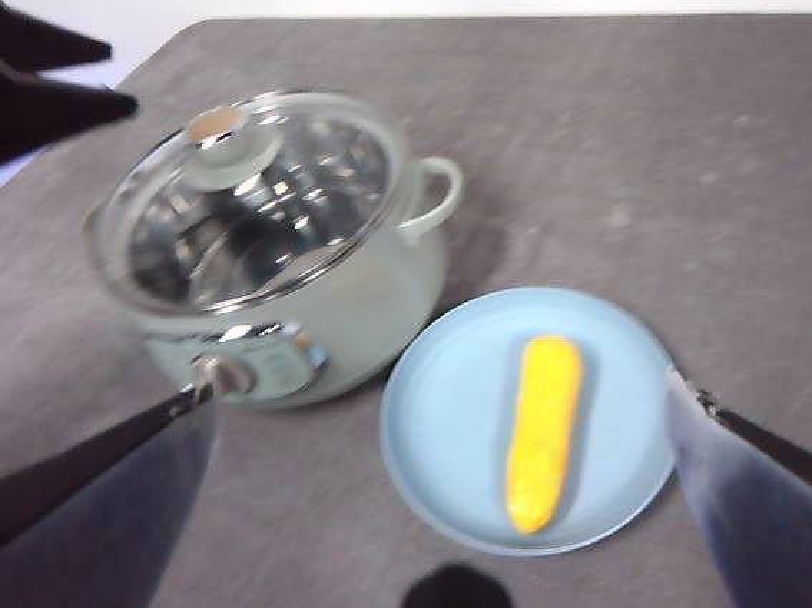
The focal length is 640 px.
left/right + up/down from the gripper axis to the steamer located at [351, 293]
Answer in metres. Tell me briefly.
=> The gripper should go 0.061 metres left and 0.091 metres down.
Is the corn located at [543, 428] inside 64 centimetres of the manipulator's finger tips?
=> yes
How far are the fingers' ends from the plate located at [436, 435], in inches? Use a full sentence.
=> From the end effector fingertips to the plate located at [436, 435] it is 13.0 inches.
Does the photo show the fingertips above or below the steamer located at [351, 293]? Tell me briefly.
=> The fingertips appear below the steamer located at [351, 293] in the photo.
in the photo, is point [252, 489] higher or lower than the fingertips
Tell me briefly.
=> Point [252, 489] is lower in the photo.
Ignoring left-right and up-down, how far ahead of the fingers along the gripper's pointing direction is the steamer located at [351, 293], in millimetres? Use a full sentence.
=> Only counting the approach direction, the steamer located at [351, 293] is forward of the fingertip plane by 273 millimetres.
